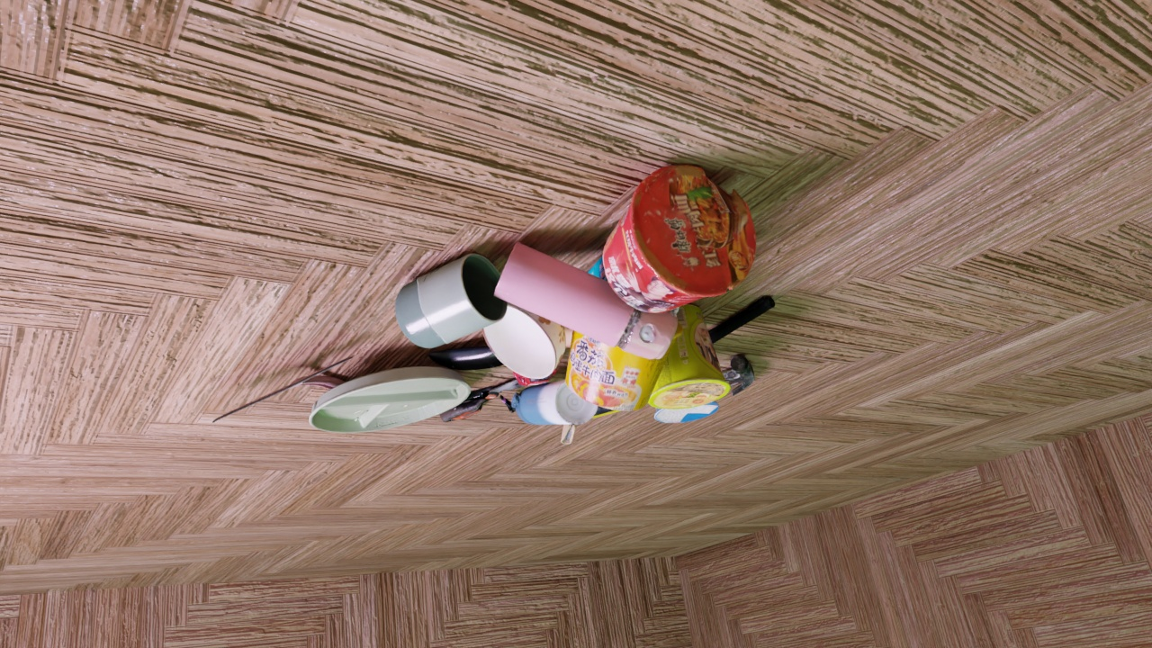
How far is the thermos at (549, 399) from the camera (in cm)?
121.5
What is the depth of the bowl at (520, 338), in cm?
103.3
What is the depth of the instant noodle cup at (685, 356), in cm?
113.8
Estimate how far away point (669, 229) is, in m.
0.79
